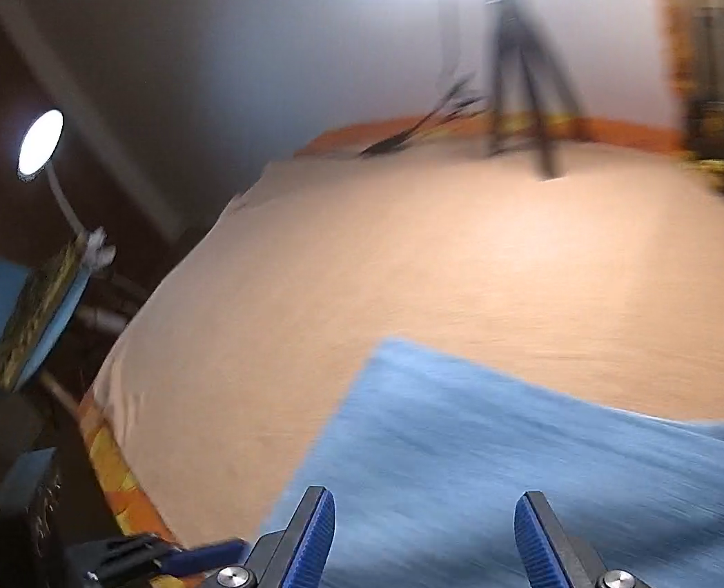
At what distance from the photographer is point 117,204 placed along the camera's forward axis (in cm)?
152.7

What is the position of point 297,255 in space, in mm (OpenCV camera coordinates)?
(-67, -42, 441)

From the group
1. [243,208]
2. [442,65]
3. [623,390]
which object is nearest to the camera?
[623,390]

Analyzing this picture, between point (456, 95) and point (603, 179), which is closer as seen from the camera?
point (603, 179)

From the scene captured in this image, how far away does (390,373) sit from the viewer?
27.4cm

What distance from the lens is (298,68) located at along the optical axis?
65.3 cm

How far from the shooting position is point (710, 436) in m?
0.150

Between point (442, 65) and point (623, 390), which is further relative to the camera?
point (442, 65)

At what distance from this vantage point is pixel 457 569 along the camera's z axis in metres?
0.171

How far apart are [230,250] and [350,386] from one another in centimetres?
31.7

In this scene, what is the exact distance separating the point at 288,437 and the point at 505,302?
0.588 ft

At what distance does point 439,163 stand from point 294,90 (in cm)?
40.1

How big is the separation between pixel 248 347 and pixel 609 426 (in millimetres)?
299

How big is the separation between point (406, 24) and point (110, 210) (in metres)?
1.490

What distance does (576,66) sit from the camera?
38.4 centimetres

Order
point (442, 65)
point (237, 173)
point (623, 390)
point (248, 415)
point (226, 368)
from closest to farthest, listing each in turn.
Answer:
1. point (623, 390)
2. point (248, 415)
3. point (226, 368)
4. point (442, 65)
5. point (237, 173)

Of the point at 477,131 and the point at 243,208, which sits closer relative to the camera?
the point at 477,131

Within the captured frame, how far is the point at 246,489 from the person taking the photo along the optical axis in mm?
269

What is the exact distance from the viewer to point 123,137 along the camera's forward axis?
4.414ft

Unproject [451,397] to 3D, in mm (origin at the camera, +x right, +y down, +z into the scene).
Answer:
(53, 61, 244)

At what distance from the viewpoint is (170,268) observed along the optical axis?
59.39 inches

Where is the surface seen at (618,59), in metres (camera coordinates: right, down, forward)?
(0.251, -0.268, 0.341)

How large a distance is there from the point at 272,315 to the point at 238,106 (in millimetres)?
653
